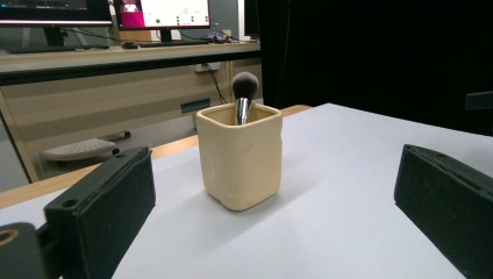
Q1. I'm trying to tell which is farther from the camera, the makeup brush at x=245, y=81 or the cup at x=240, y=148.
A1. makeup brush

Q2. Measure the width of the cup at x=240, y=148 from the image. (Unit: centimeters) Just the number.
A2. 9.5

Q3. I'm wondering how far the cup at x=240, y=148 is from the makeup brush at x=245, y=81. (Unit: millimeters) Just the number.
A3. 98

